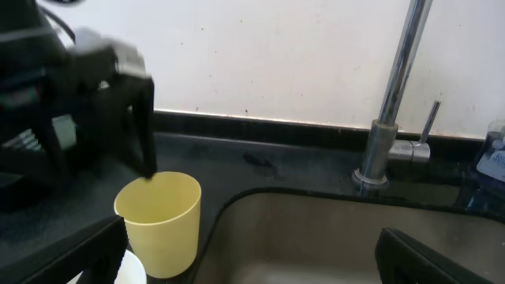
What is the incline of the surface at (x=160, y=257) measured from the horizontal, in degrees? 87°
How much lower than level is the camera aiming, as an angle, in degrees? 28°
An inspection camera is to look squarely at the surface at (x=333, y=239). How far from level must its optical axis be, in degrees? 7°
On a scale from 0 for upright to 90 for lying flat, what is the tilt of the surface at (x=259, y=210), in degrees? 10°
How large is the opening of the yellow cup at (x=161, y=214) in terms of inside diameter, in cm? 6.5 cm
